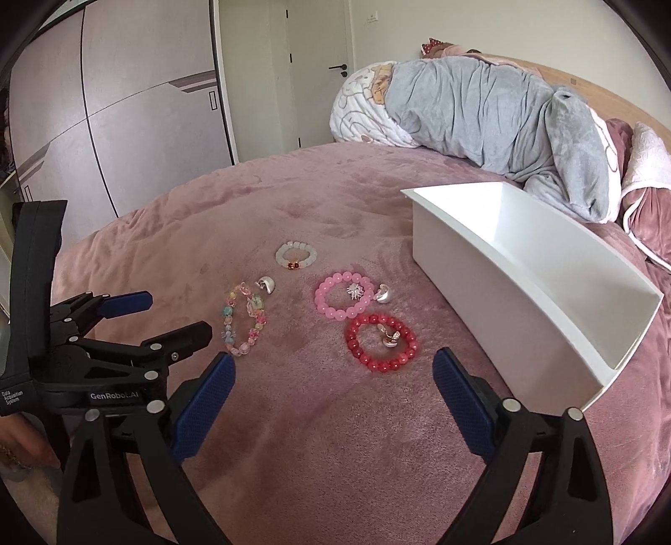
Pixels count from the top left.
what is distance of the point at (215,461) to the camera
Report lengths in mm. No need to be exact. Spell it out. -> One hundred fifty millimetres
The point at (236,417) — depth (mm)? No need to be exact. Spell it out. -> One hundred eighty-four millimetres
Determine whether the point at (425,440) is positioned farther from the camera than the point at (489,333). Write 1 for yes and 0 for no. -> 0
How far away does the point at (428,95) sit from the point where this was shot (mm)? No need to be exact. Spell it out. -> Six hundred sixty-four millimetres
